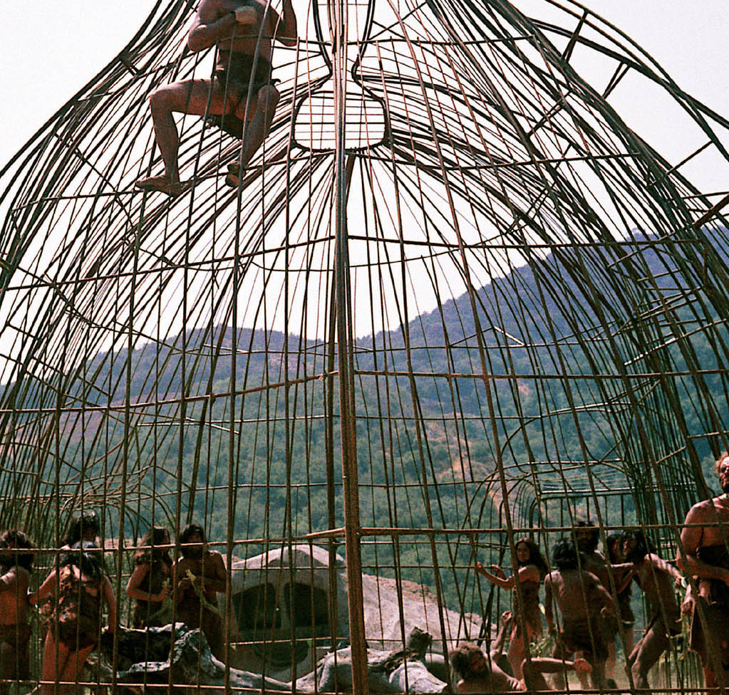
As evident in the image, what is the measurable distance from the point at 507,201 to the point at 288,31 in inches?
89.1

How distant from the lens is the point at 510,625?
412 inches

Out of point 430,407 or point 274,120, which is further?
point 430,407

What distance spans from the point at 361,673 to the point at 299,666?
616cm

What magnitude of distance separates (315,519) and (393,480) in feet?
65.8

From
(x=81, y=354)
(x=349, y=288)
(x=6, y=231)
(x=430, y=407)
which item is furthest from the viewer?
(x=430, y=407)

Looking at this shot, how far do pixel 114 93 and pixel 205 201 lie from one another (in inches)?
80.1

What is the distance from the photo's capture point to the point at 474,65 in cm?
736

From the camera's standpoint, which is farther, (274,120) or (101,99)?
(274,120)

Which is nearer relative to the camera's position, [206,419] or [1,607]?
[206,419]

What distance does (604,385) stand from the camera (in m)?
11.2

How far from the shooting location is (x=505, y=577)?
9216 mm

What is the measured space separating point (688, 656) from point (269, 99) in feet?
16.9

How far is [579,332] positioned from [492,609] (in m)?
3.79

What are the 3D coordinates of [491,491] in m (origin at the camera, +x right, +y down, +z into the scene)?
(1.24, 1.41, 11.21)

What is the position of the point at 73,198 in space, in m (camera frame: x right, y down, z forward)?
(-2.02, -1.03, 7.49)

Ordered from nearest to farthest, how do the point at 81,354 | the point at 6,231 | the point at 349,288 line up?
the point at 349,288 < the point at 6,231 < the point at 81,354

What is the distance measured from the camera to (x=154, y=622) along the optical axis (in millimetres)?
10149

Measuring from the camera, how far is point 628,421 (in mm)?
10593

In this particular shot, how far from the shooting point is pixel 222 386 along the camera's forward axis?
35.7 m

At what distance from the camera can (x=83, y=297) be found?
8.99 m

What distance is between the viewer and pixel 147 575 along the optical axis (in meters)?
9.42

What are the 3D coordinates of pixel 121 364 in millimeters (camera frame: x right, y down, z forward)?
(-6562, 442, 29532)
